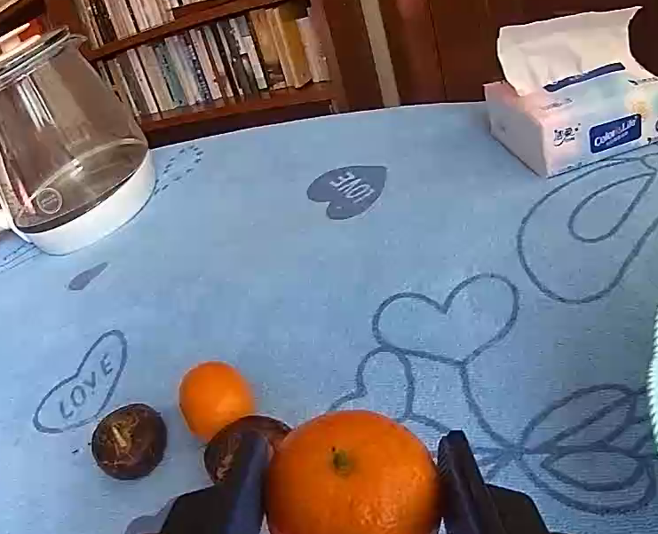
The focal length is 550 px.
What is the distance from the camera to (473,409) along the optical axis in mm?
226

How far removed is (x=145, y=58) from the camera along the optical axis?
4.642 ft

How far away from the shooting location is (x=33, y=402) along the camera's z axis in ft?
1.007

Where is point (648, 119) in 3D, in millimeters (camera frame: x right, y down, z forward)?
(232, -113, 341)

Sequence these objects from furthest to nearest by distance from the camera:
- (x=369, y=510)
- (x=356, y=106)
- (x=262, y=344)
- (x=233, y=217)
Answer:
(x=356, y=106)
(x=233, y=217)
(x=262, y=344)
(x=369, y=510)

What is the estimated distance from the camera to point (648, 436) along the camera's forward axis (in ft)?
0.618

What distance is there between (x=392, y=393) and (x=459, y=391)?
0.031 metres

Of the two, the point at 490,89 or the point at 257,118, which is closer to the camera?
the point at 490,89

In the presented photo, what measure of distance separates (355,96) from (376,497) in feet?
4.157

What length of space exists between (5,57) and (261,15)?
936mm

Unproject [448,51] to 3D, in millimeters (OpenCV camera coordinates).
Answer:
(300, -556, 1300)

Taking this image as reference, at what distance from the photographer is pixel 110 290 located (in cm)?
38.1

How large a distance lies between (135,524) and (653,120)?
419 millimetres

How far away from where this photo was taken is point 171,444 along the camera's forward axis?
0.256 meters

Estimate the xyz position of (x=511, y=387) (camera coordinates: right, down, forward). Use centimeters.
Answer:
(8.1, 5.3, 22.9)

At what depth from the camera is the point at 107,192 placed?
45.1cm

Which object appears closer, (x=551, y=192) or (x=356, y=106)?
(x=551, y=192)

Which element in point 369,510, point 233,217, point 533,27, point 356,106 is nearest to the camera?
point 369,510

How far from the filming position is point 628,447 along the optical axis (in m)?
0.188

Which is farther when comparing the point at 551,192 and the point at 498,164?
the point at 498,164

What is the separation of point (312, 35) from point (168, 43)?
429 mm

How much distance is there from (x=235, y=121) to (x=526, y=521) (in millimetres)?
1431

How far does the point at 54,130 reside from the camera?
42.9cm
